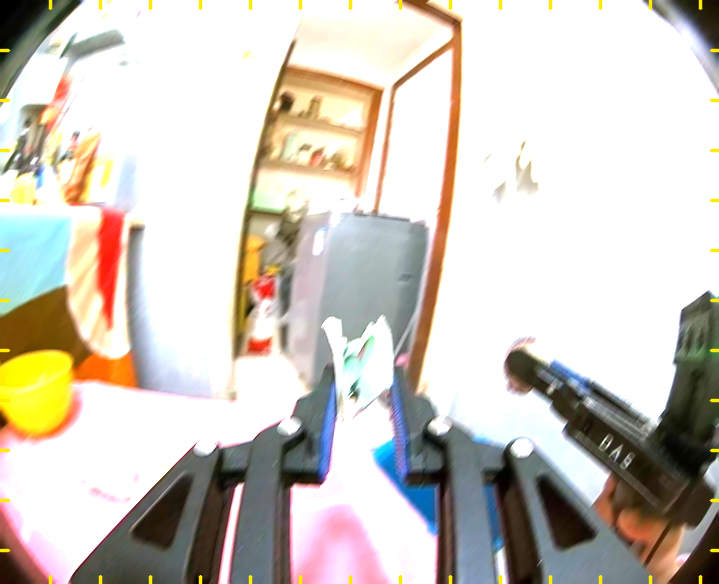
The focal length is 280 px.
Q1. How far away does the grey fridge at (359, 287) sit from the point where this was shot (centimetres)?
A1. 115.3

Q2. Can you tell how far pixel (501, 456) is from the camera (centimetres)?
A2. 6.5

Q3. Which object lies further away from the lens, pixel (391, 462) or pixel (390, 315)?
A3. pixel (390, 315)

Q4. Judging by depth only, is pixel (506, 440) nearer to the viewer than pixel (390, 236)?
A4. yep

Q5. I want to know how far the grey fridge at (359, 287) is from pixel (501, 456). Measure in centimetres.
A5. 109.4

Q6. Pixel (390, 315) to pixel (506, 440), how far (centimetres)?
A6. 73.6

